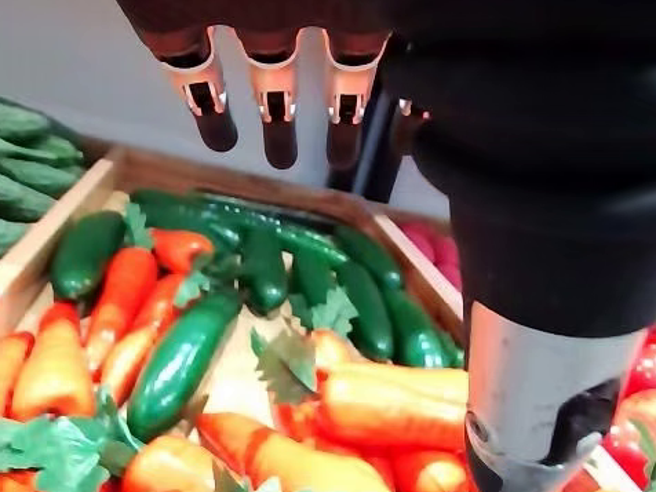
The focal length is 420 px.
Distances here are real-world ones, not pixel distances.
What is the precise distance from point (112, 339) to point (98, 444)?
11.3 centimetres

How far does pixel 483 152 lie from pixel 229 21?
0.06 m

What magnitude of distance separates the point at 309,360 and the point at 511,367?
0.683ft

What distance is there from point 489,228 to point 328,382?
216mm

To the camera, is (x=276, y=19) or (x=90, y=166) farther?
(x=90, y=166)

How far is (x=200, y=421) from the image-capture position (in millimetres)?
276

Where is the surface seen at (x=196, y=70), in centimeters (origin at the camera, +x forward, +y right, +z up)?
(13.1, -4.1, 5.4)

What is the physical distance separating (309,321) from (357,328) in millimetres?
47

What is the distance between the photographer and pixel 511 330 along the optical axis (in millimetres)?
83

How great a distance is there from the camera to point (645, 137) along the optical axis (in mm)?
51

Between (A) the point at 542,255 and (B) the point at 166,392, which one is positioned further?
(B) the point at 166,392

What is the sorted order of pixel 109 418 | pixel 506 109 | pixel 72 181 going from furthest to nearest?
pixel 72 181, pixel 109 418, pixel 506 109

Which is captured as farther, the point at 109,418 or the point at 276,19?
the point at 109,418

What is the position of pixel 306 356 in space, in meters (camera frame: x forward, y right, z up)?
(0.284, -0.015, -0.076)

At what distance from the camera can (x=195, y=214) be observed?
0.49 meters

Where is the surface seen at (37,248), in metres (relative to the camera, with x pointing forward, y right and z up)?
(0.343, -0.240, -0.002)

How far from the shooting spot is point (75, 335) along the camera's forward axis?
0.987 ft

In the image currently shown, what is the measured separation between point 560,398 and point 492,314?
0.02 metres

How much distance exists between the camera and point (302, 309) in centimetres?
39.9

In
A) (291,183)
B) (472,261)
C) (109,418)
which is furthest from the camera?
(291,183)

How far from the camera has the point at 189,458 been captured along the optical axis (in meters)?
0.21

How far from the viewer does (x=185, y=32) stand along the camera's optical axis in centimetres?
9.8

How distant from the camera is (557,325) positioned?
76mm
